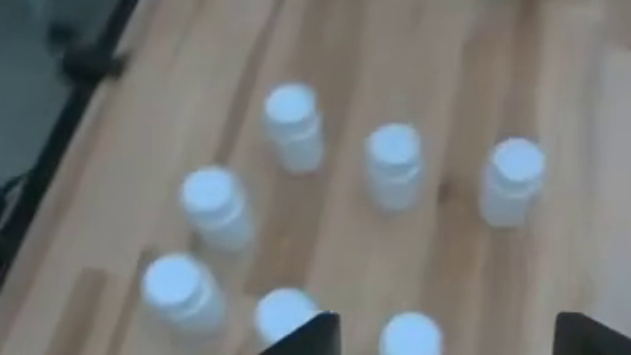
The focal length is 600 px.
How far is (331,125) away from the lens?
537 mm

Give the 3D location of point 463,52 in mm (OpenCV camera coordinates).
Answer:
(139, -116, 564)

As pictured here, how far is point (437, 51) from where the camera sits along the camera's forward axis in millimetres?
568

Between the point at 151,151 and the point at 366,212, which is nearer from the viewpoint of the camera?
the point at 366,212

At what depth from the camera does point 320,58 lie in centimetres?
57.7

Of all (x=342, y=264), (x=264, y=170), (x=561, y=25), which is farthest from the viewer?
(x=561, y=25)

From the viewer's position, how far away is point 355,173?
1.672 ft

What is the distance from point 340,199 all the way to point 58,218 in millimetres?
230

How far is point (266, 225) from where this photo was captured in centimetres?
49.3

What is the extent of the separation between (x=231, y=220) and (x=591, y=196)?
28.8cm

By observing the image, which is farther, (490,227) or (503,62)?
(503,62)

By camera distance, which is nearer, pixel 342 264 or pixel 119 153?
pixel 342 264

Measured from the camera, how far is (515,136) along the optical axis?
0.511 meters

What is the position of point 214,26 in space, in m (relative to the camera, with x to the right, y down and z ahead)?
(-0.094, -0.143, 0.610)

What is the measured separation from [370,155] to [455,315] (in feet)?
0.442

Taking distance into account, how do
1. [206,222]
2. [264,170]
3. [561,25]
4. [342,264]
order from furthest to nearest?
[561,25] → [264,170] → [342,264] → [206,222]

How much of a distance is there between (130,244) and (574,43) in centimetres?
43.3

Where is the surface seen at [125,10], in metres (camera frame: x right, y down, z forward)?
(-0.182, -0.160, 0.629)

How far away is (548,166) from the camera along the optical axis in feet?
1.615

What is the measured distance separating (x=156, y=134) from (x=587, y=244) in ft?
1.230

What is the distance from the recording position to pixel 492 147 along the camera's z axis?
1.666 feet

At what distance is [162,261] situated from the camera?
40.9 centimetres

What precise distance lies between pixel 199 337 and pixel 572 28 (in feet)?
1.432
